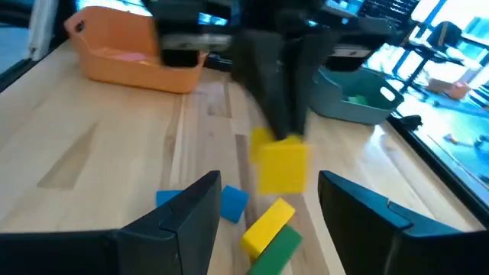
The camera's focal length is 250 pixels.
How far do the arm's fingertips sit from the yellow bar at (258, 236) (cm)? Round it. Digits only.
17
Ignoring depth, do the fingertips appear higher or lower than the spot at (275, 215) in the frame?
higher
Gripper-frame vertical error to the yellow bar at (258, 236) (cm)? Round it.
13 down
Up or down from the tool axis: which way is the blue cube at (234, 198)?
down
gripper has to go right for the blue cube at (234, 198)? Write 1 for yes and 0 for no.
0
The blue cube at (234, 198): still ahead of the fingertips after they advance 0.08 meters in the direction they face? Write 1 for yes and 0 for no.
1
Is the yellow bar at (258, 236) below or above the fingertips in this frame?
below
